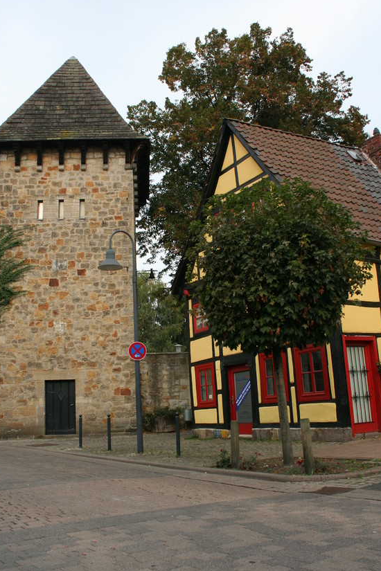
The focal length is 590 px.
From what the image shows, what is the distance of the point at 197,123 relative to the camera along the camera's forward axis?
22672 mm

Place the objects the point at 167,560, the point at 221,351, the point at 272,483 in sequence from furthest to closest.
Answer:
the point at 221,351 → the point at 272,483 → the point at 167,560

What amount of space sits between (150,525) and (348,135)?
22.2 m

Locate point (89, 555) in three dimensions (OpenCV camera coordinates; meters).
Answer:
(-0.83, 2.22, 4.88)

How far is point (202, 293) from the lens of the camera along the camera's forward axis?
10267 mm

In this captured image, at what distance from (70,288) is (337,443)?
11.6m

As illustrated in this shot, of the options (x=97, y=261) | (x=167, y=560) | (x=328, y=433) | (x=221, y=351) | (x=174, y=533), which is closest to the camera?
(x=167, y=560)

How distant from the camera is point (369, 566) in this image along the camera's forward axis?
14.0ft

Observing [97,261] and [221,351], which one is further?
[97,261]

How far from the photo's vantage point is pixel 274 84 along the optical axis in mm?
23924

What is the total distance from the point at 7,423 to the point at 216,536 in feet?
53.1

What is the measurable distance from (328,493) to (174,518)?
228 centimetres

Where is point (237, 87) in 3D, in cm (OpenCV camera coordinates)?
(196, -817, 2437)

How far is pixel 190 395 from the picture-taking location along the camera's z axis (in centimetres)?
2252

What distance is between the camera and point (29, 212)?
2152 centimetres

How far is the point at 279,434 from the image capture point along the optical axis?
15249 mm

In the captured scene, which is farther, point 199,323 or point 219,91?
point 219,91

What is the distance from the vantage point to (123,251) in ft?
71.3

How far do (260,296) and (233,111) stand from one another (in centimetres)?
1639

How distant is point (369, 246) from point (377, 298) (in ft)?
4.34

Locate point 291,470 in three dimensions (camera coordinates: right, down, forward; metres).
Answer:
(1.56, 2.88, 9.19)

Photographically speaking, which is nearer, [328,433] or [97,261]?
[328,433]

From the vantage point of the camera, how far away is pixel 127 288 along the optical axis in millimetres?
21507
